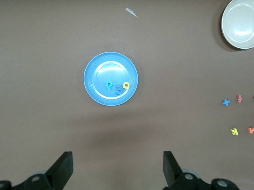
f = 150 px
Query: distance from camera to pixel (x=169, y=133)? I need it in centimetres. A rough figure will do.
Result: 63 cm
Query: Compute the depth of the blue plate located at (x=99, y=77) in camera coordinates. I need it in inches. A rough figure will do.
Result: 23 in
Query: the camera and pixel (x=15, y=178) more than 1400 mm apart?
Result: no
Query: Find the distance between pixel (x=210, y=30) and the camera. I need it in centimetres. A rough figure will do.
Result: 59 cm
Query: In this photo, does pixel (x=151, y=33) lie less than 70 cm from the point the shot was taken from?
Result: yes
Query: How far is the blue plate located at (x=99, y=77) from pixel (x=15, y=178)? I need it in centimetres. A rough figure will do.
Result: 52 cm
